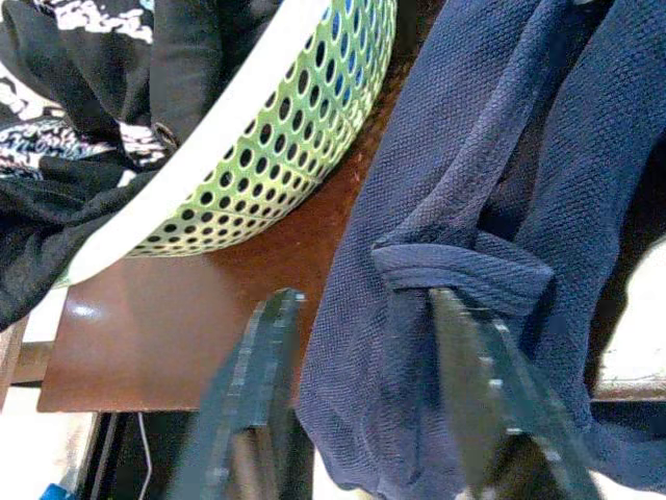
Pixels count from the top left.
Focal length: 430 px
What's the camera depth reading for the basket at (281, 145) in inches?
5.9
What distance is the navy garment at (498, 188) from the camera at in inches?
4.9
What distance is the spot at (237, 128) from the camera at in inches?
4.6
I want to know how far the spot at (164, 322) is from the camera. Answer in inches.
10.2
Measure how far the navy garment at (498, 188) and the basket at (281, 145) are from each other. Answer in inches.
2.9
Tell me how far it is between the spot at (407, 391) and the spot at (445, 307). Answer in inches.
1.4
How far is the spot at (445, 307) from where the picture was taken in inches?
3.8
